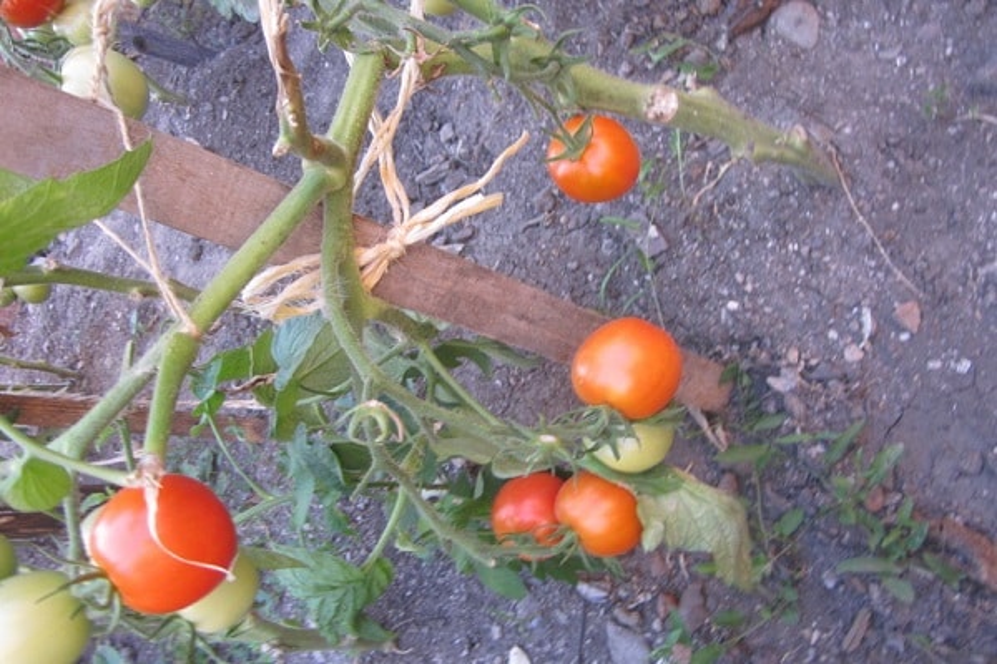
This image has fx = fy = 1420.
Query: Next: overall length of the green tomato at [117, 80]. (in centimetres) No need to be exact.
Result: 5 centimeters
Query: What is the real-world size of the cluster of tomatoes at [585, 495] at its longest?
(A) 13 centimeters
(B) 7 centimeters
Result: A
Query: Grasp planning: width of the ripe tomato at [168, 551]?
(A) 6 centimeters
(B) 4 centimeters
(C) 13 centimeters
(D) 9 centimeters
Result: A
Query: From where this photo was taken, how far away is the green leaf at [698, 525]?
(A) 159 centimeters
(B) 73 centimeters
Result: B
Query: Depth estimate for the ripe tomato at [168, 551], please.
(A) 114 centimeters
(B) 53 centimeters
(C) 25 centimeters
(D) 11 centimeters
Result: B
